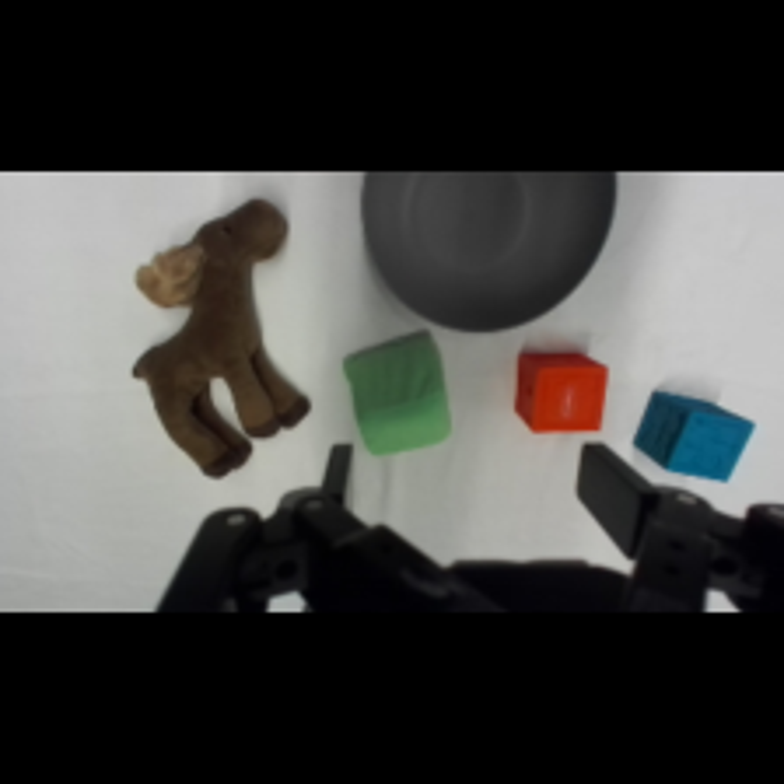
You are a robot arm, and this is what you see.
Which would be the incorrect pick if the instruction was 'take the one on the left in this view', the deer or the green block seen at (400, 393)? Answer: the green block
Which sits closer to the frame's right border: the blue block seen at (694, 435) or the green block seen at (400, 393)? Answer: the blue block
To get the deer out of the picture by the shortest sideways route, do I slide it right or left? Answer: left
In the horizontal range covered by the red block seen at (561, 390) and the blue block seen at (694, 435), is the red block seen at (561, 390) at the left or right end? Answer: left
